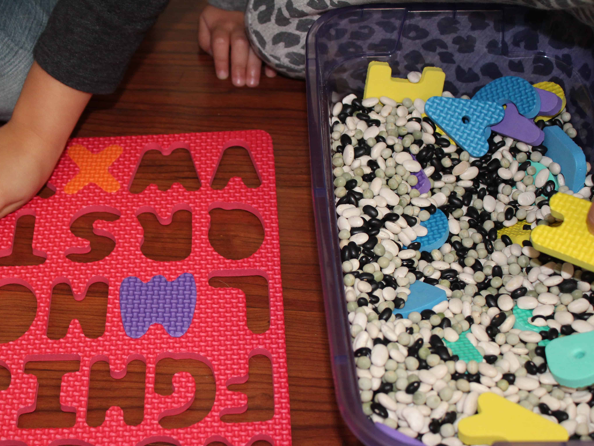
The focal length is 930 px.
Across, is the purple foam letter w bigger than 9 cm? True or false? false
Planning a pinch grasp on the orange foam letter x: how wide is it in cm? Number only. 3.7
the depth at the orange foam letter x in cm? Number only. 63.0
Need the letter-shaped cutout seen at (402, 85)'s length. Report lengths in cm. Number only. 5.2
